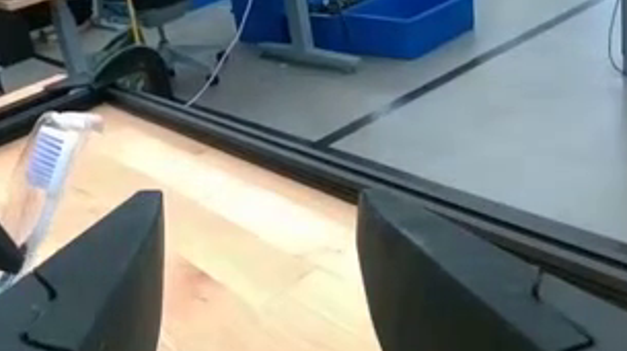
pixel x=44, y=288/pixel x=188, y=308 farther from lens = Pixel x=188, y=308
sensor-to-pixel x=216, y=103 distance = 2.98 metres
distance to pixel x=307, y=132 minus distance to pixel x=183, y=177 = 2.01 metres
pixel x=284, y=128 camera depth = 2.62 metres
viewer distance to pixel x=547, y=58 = 2.86 metres
